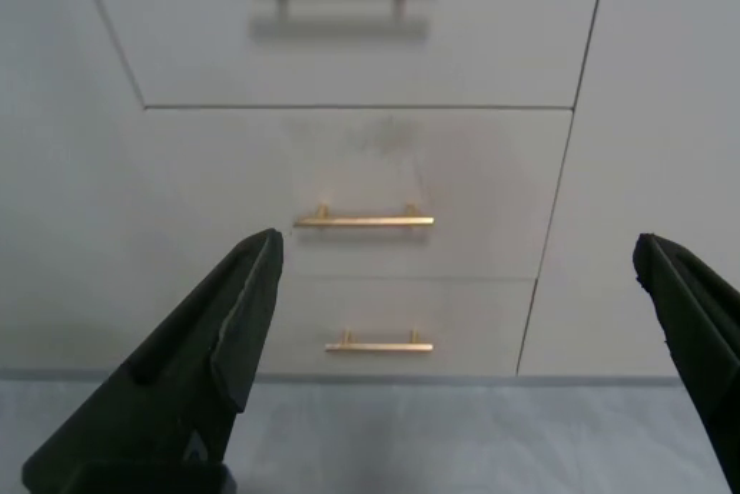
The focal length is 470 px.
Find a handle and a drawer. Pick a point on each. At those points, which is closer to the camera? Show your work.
Handle: at (415, 345), depth ≈ 72.3 cm
Drawer: at (444, 52), depth ≈ 43.0 cm
Comparison: 43.0 < 72.3
Closer to the camera: drawer
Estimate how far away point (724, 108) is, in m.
0.469
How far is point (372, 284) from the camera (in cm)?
65.6
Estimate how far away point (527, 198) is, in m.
0.546
